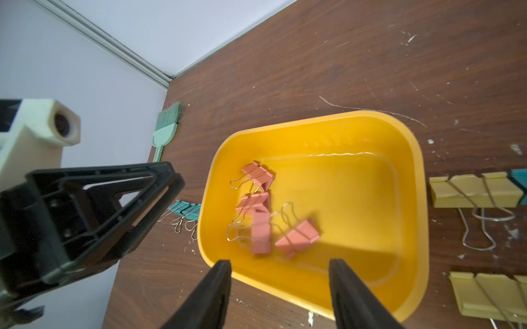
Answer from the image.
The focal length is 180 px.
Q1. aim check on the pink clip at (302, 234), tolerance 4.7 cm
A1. No

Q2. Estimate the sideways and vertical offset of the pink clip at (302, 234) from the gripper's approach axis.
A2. Move 3.8 cm right and 8.1 cm down.

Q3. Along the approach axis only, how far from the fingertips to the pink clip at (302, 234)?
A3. 10.3 cm more.

